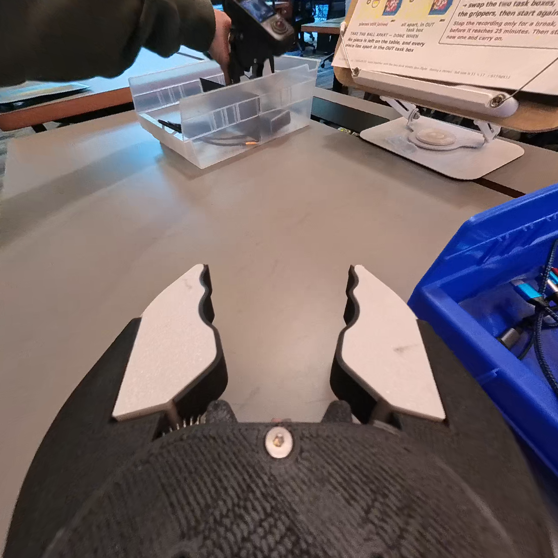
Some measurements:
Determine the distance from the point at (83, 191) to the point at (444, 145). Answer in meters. 0.599 meters
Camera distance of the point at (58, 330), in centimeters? 22.1 centimeters
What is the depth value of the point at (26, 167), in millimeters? 447 millimeters
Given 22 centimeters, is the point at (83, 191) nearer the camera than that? nope
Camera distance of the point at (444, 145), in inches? 15.4 inches
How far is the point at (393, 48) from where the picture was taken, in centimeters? 30.7 centimeters
